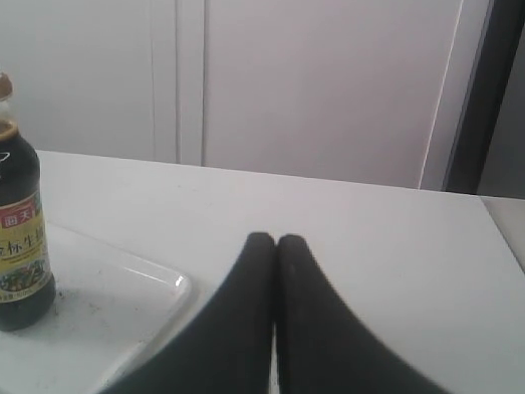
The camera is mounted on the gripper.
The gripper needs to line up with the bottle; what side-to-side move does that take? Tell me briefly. For the bottle: 8.4 in to the left.
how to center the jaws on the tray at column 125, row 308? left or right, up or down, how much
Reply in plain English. 5.5 in to the left and 9.7 in down in the gripper frame.
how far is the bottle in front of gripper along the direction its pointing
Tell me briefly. Still 10.1 in.
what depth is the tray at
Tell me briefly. About 18.9 in from the camera.
